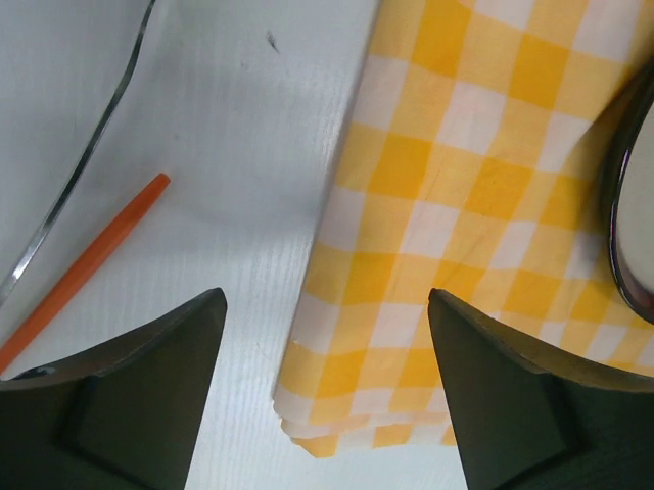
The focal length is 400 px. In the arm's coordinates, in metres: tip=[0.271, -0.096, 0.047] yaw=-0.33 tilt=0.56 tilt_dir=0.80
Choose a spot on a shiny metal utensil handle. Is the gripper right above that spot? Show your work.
Shiny metal utensil handle: pixel (44, 229)
Spot straight below the gripper: (307, 264)
Error right in the picture ≈ -0.100 m
Error up in the picture ≈ 0.025 m
Picture right, in the arm's axes = (cos(yaw), sin(yaw)) = (cos(-0.33), sin(-0.33)) = (0.946, -0.324)
Picture up, in the arm's axes = (-sin(yaw), cos(yaw)) = (0.324, 0.946)
Move = error right × picture right + error up × picture up = -0.100 × (0.946, -0.324) + 0.025 × (0.324, 0.946) = (-0.087, 0.056) m
Target = tip + move = (0.271, -0.096) + (-0.087, 0.056) = (0.184, -0.040) m
Distance to move = √((-0.087)² + 0.056²) = 0.103 m
Lined up (within 0.02 m)? 0.103 ≥ 0.02, so no
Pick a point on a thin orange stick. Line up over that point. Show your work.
Thin orange stick: pixel (128, 218)
Spot straight below the gripper: (307, 264)
Error right in the picture ≈ -0.069 m
Error up in the picture ≈ 0.027 m
Picture right, in the arm's axes = (cos(yaw), sin(yaw)) = (cos(-0.33), sin(-0.33)) = (0.946, -0.324)
Picture up, in the arm's axes = (-sin(yaw), cos(yaw)) = (0.324, 0.946)
Move = error right × picture right + error up × picture up = -0.069 × (0.946, -0.324) + 0.027 × (0.324, 0.946) = (-0.057, 0.048) m
Target = tip + move = (0.271, -0.096) + (-0.057, 0.048) = (0.214, -0.048) m
Distance to move = √((-0.057)² + 0.048²) = 0.075 m
Lined up to begin with (within 0.02 m)? 0.075 ≥ 0.02, so no
